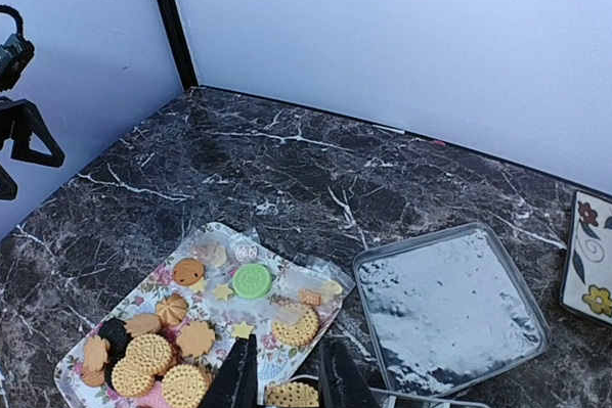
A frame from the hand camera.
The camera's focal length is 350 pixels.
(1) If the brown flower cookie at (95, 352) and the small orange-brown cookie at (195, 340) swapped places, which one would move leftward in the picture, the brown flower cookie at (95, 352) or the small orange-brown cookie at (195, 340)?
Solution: the small orange-brown cookie
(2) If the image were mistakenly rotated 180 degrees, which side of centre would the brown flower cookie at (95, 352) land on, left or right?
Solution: right
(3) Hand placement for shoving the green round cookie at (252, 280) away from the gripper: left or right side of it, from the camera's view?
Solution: right
